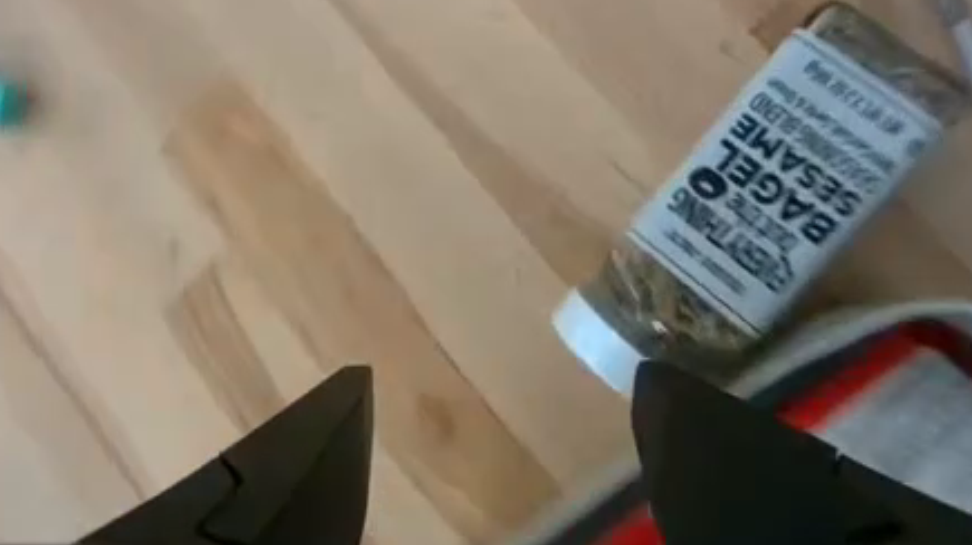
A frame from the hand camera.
(1) Does the spice jar span more than 9 centimeters in width?
A: No
B: Yes
Solution: A
(2) Which way, right or left, should the spice jar be shifted to be centred horizontally in the image?
A: left
B: right
Solution: A
